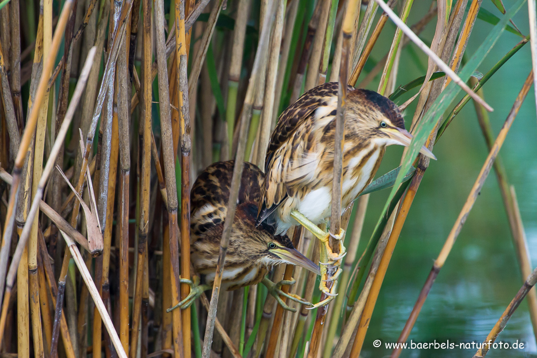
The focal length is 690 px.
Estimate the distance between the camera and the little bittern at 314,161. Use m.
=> 0.753
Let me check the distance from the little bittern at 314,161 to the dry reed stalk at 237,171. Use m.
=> 0.144
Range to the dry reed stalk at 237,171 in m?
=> 0.633
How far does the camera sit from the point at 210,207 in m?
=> 0.993
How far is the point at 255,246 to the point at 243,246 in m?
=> 0.024
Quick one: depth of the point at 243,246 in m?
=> 0.957
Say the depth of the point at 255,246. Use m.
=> 0.941
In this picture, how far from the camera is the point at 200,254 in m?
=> 0.974
